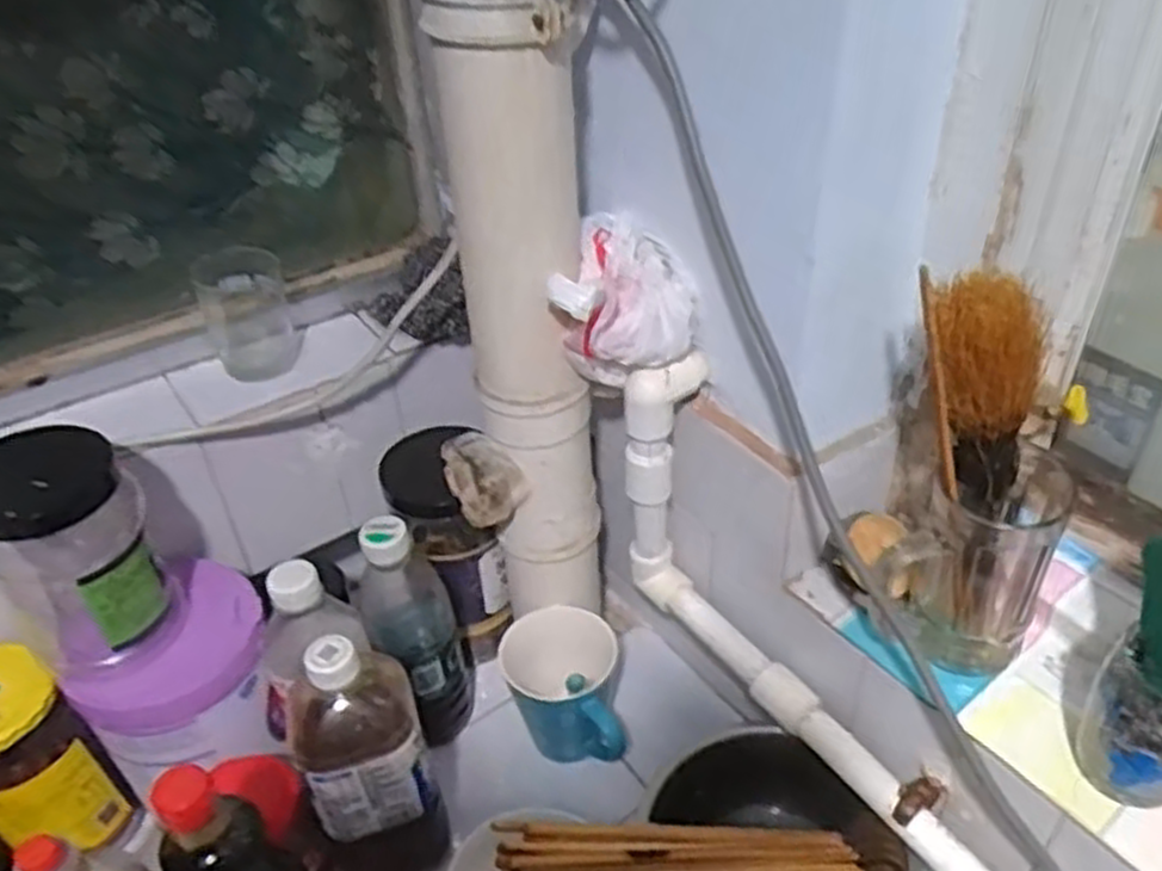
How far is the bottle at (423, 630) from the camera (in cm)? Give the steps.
Edges: (363, 524), (465, 726)
True size ≈ 17.4 cm
Apparent size = √((465 − 363)² + (726 − 524)²) = 226 px
Focal length ≈ 940 px
Distance = focal length × true size ÷ apparent size = 940 × 17.4 ÷ 226 = 72.4 cm
